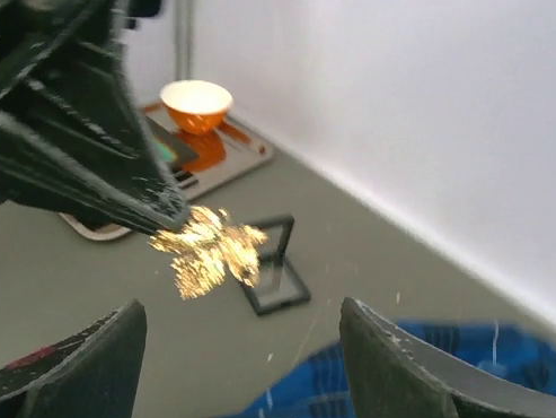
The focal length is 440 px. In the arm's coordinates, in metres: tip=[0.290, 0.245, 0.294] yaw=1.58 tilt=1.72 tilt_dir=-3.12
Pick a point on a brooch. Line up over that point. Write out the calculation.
Brooch: at (206, 249)
Where the gripper would land: below the picture
Gap right in the picture ≈ -0.015 m
Gap up in the picture ≈ 0.028 m
Picture right, in the arm's axes = (cos(yaw), sin(yaw)) = (cos(1.58), sin(1.58)) = (-0.009, 1.000)
Picture up, in the arm's axes = (-sin(yaw), cos(yaw)) = (-1.000, -0.009)
Move = gap right × picture right + gap up × picture up = -0.015 × (-0.009, 1.000) + 0.028 × (-1.000, -0.009) = (-0.028, -0.015) m
New position = tip + move = (0.290, 0.245) + (-0.028, -0.015) = (0.262, 0.230) m
Distance to move = √((-0.028)² + (-0.015)²) = 0.032 m
Lined up to begin with (within 0.02 m)? 0.032 ≥ 0.02, so no
